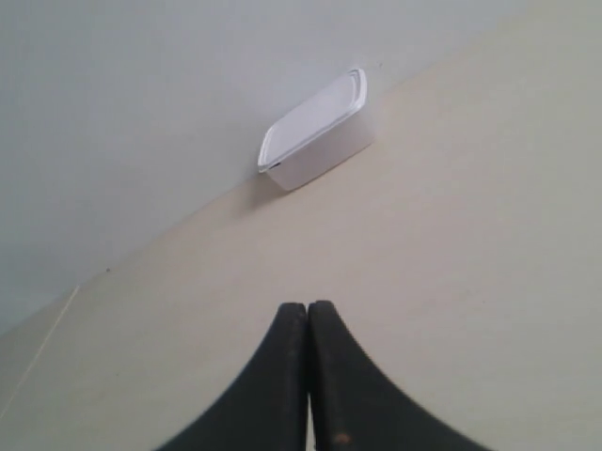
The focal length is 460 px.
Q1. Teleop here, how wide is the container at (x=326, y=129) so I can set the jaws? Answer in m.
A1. about 0.176 metres

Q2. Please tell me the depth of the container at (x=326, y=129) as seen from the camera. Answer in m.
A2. about 0.618 metres

